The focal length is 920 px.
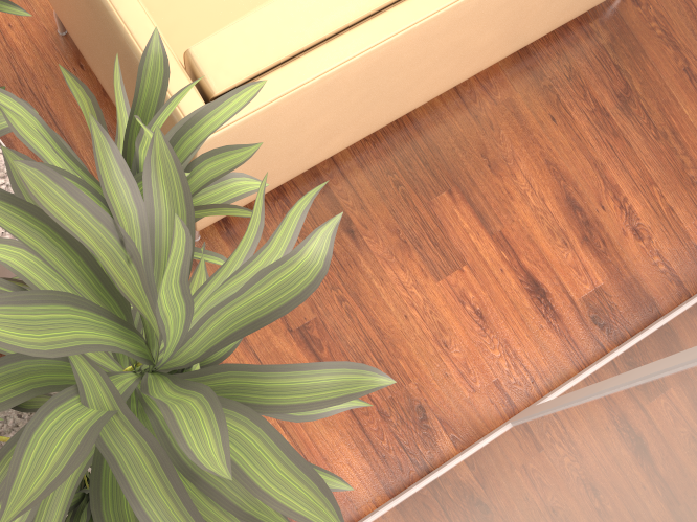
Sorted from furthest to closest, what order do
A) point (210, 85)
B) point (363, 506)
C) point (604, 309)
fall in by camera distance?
point (604, 309) > point (363, 506) > point (210, 85)

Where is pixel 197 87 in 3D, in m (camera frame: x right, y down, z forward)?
(-0.37, -0.42, 2.35)

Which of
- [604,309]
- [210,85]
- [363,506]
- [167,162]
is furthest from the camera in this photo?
[604,309]

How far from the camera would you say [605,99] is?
333 centimetres

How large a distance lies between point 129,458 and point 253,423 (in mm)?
161

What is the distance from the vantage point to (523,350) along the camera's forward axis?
303 centimetres

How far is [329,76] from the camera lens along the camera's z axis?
2316 millimetres

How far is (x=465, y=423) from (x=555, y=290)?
554 millimetres

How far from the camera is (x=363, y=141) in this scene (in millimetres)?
3142

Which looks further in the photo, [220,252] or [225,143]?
[220,252]

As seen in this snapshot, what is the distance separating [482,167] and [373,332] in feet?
2.26

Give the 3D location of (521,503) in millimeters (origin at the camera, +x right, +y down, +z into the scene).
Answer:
(284, 394, 1471)

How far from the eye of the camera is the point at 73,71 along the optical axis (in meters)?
3.05

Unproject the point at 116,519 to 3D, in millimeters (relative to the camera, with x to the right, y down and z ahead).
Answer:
(-271, 300, 1049)

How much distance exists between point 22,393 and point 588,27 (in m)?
2.72

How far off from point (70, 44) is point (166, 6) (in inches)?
20.7

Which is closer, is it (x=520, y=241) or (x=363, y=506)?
(x=363, y=506)

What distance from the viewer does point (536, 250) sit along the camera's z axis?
3132 mm

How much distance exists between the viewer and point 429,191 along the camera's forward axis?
10.3ft

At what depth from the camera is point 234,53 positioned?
2239 mm

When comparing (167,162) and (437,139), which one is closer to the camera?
(167,162)

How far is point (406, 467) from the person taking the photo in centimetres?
286

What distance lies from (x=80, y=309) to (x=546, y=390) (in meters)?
2.30
